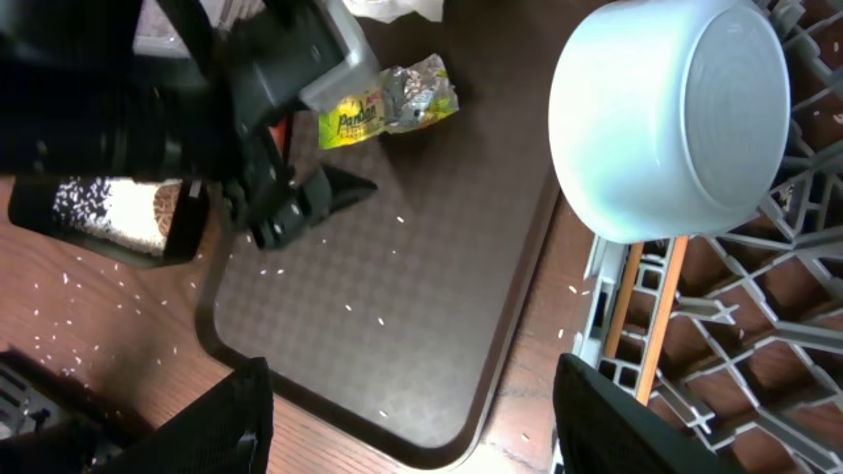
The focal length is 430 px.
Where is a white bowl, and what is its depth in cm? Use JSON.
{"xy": [668, 116], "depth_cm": 16.1}
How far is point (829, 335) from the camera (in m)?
0.232
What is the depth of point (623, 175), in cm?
17.7
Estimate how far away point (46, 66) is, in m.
0.149
